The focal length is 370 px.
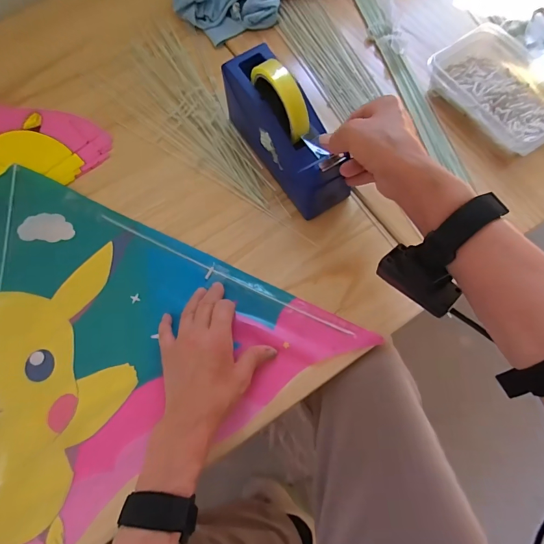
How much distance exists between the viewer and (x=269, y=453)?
2.873 ft

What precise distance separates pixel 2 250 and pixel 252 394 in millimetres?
376

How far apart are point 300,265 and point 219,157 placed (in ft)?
0.62

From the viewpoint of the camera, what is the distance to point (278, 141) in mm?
434

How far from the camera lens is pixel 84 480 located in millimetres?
397

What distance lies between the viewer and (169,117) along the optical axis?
0.53 m

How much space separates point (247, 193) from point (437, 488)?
0.40 meters

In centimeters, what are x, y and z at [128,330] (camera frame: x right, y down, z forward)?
(-17.7, 7.1, 45.2)

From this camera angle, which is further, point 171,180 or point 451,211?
point 171,180

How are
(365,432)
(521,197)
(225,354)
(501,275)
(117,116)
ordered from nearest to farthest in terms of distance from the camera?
(501,275) < (225,354) < (365,432) < (521,197) < (117,116)

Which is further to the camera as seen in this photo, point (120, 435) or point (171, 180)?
point (171, 180)

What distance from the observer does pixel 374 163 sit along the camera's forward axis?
0.32 m

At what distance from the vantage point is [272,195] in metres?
0.49

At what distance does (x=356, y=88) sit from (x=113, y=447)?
1.839 feet

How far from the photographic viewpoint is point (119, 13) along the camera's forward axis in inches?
23.57

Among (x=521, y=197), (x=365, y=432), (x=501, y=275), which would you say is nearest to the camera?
(x=501, y=275)

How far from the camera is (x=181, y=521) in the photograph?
0.938 feet

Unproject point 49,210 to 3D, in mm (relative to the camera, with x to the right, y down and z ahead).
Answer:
(-297, -83, 491)

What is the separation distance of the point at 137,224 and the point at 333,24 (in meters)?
0.44

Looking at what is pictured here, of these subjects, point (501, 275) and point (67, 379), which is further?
point (67, 379)

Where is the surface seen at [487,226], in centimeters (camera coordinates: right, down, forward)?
(15.5, -3.3, 26.6)

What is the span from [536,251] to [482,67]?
0.39 metres

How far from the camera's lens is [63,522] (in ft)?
1.27
